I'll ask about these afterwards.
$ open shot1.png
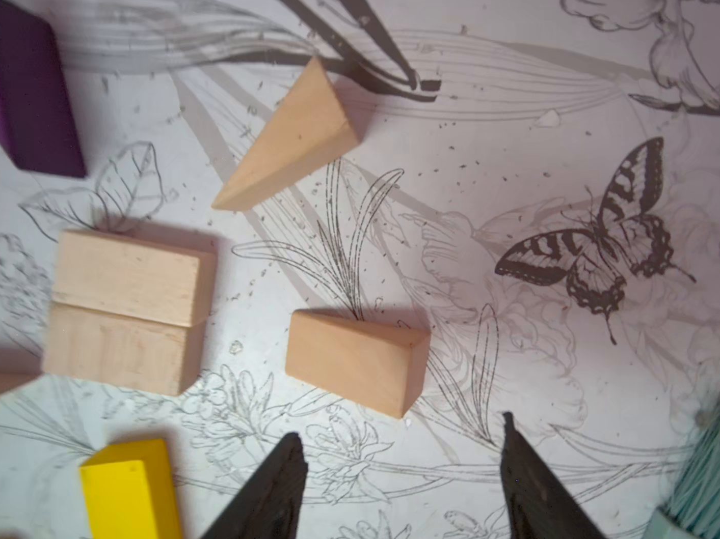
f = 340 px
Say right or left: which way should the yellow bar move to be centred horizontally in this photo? Right.
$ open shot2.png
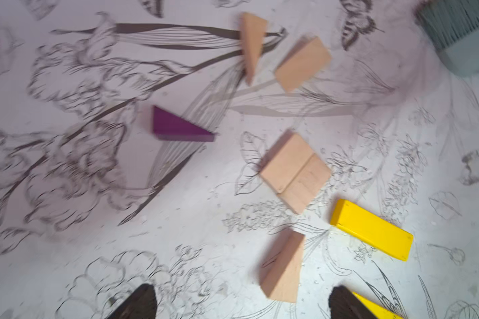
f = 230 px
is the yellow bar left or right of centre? Right.
